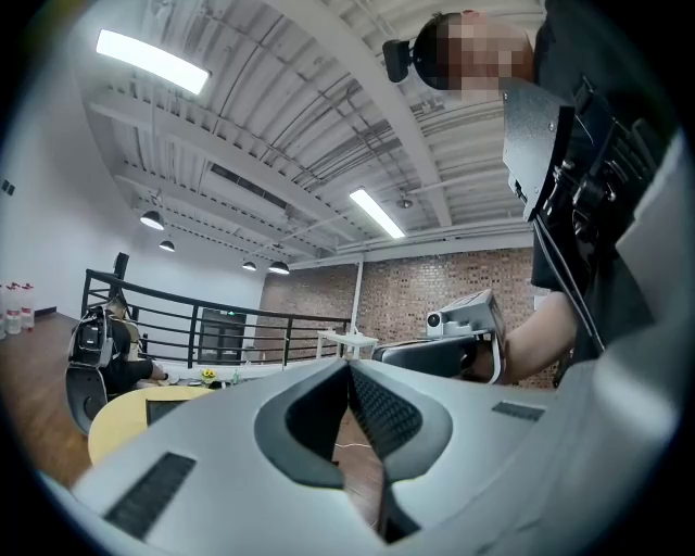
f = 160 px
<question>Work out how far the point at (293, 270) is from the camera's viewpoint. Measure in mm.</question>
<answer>I'd estimate 7721 mm.</answer>
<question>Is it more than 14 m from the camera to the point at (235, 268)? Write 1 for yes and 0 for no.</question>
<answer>0</answer>
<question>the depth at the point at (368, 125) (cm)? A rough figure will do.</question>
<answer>212 cm, roughly.</answer>
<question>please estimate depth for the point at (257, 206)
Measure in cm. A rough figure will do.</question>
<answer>Roughly 386 cm from the viewpoint.</answer>
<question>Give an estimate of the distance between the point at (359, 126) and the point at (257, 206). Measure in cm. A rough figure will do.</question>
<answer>It's about 320 cm.</answer>
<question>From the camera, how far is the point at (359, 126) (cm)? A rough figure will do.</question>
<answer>I'd estimate 215 cm.</answer>
